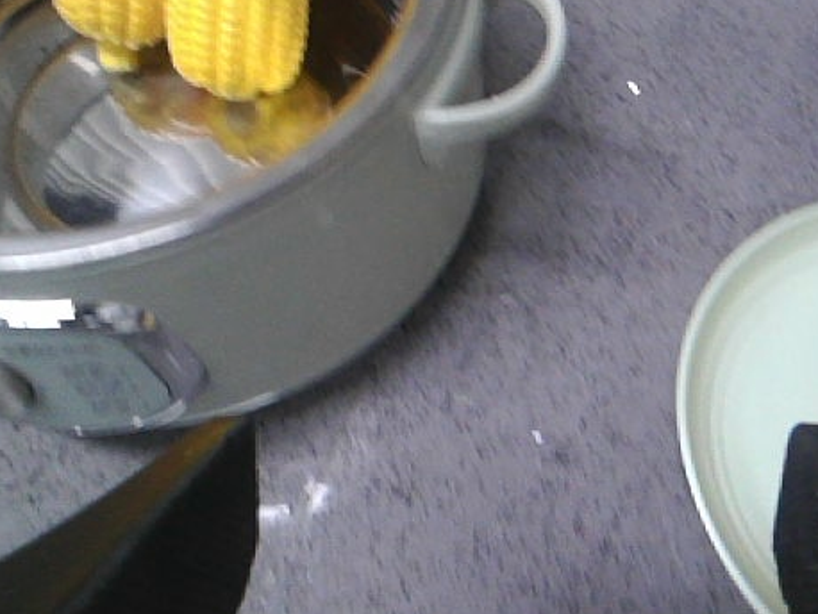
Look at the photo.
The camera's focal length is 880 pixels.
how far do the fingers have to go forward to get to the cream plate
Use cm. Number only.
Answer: 22.5
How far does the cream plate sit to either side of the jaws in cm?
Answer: right by 11.9
